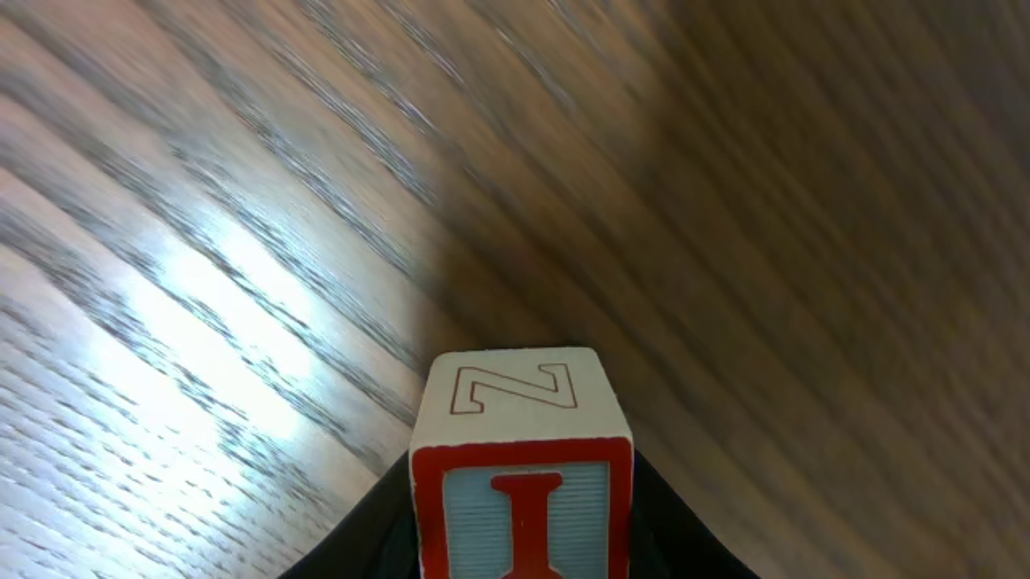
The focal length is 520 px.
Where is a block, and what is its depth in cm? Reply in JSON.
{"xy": [520, 457], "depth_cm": 6.9}
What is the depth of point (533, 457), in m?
0.07
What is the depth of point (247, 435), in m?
0.10
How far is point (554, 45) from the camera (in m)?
0.09
